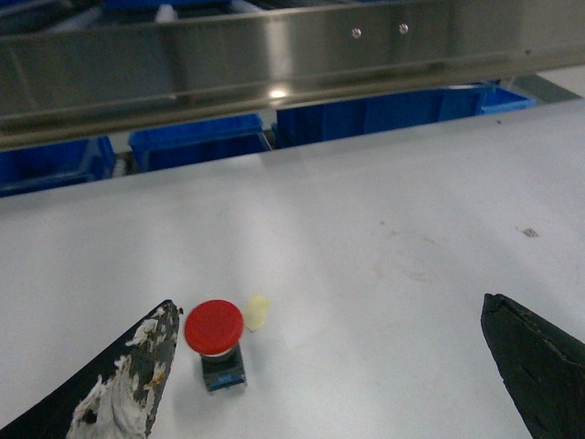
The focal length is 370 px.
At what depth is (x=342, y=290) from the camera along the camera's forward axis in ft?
1.109

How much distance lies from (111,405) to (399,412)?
0.243 m

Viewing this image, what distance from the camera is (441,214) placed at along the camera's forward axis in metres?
0.412

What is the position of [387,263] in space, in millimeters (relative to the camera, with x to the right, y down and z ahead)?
(85, 37, 361)

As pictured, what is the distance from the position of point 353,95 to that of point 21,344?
41.0 centimetres

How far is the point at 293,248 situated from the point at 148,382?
0.964 ft

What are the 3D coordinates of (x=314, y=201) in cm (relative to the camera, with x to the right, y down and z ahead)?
(1.6, -2.8, 42.6)

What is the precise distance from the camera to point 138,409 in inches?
3.04

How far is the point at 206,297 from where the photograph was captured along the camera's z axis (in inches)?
13.04

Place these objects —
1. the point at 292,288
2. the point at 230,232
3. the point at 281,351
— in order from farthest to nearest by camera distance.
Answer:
1. the point at 230,232
2. the point at 292,288
3. the point at 281,351

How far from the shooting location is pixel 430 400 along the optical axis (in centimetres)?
26.9

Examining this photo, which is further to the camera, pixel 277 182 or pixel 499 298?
pixel 277 182

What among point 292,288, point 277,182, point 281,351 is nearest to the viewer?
point 281,351

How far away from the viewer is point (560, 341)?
0.249 feet

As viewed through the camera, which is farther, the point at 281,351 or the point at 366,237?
the point at 366,237

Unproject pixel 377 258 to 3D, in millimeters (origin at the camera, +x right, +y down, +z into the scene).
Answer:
(77, 32, 365)

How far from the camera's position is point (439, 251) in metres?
0.372

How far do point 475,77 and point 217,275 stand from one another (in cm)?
41.1

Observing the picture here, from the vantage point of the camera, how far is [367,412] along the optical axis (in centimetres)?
26.2

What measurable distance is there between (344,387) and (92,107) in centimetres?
35.3

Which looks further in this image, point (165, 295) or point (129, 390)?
point (165, 295)

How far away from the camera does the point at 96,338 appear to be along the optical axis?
0.989ft

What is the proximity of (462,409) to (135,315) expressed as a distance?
0.894 feet
